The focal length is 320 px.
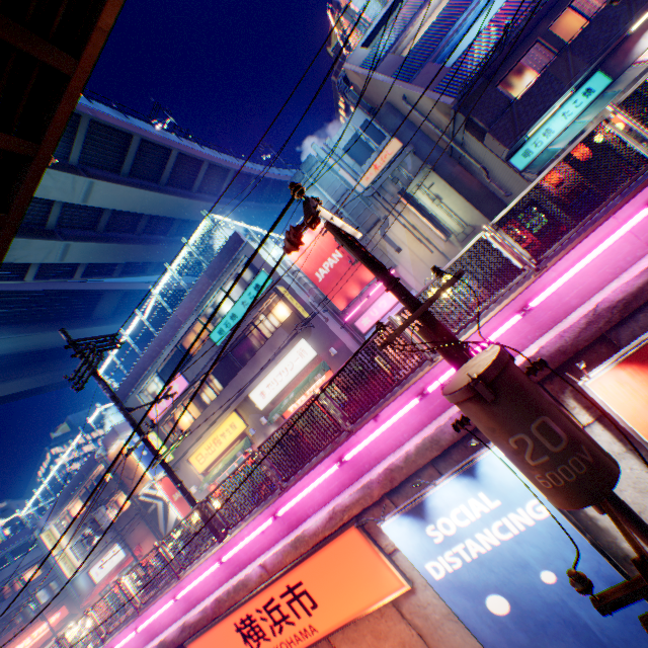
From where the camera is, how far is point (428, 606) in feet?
21.6

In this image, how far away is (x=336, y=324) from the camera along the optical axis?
1953cm

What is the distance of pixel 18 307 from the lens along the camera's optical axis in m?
28.8

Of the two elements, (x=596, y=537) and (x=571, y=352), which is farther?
(x=596, y=537)

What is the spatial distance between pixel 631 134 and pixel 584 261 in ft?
45.7

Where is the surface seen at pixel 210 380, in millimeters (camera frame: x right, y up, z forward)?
(-7778, -3837, 22125)

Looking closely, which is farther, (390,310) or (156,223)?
(156,223)

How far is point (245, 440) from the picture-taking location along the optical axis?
20.6 metres

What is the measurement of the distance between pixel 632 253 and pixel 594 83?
13.3 m

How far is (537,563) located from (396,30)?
972 inches

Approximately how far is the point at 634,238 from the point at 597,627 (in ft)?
19.9

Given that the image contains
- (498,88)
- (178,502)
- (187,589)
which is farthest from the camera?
(178,502)

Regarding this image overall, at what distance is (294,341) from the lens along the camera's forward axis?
749 inches

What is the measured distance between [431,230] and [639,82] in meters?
12.1

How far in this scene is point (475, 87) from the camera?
13.8 metres

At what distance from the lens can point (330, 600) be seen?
716 cm

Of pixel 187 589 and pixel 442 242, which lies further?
pixel 442 242

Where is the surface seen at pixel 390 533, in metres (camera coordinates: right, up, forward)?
(1.22, -3.85, 5.97)

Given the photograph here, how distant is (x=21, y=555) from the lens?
4009 cm

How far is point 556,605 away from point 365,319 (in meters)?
15.4

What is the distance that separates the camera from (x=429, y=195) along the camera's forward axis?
57.2ft

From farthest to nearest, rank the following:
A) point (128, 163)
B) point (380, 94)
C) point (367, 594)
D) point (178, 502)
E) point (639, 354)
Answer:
point (178, 502)
point (128, 163)
point (380, 94)
point (367, 594)
point (639, 354)

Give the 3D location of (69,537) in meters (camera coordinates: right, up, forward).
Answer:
(-25.59, -21.42, 32.56)
